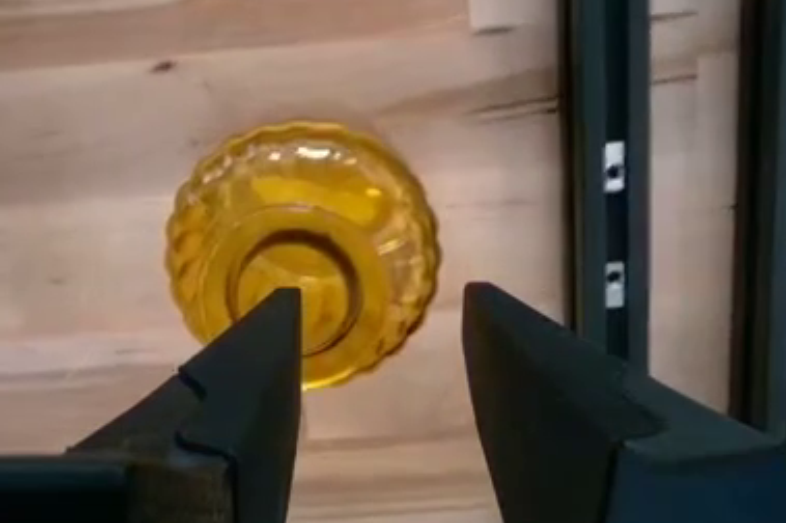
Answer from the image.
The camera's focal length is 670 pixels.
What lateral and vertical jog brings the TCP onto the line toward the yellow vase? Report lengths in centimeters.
0.6 to the left, 0.1 up

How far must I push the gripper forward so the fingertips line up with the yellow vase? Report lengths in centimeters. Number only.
2.7

